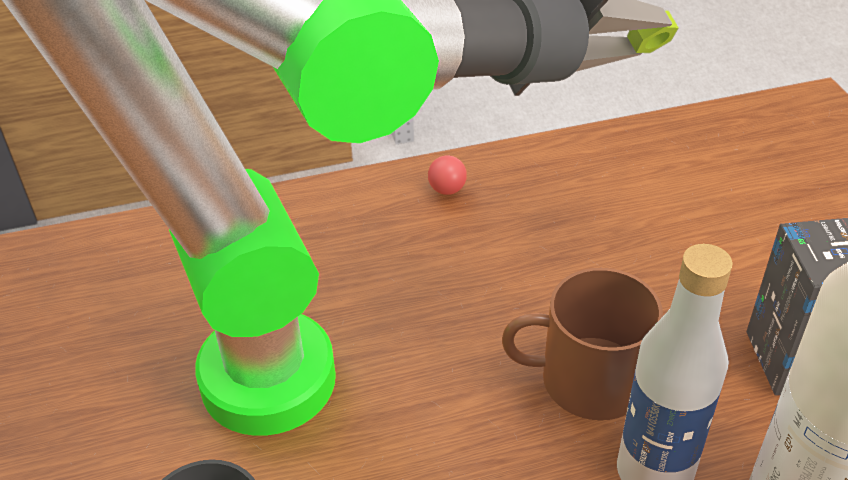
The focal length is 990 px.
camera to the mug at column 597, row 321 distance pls Approx. 85.7 centimeters.
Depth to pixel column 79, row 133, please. Approx. 212.5 centimeters.
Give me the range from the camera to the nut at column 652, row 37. Approx. 76.5 centimeters.
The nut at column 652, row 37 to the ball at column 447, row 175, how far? Approx. 28.9 centimeters.
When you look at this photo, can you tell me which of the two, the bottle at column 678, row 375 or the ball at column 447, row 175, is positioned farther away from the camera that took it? The ball.
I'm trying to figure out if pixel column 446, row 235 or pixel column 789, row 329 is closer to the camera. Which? Pixel column 789, row 329.
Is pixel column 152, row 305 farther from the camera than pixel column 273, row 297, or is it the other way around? Pixel column 152, row 305.
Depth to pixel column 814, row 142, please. Approx. 107.0 centimeters.
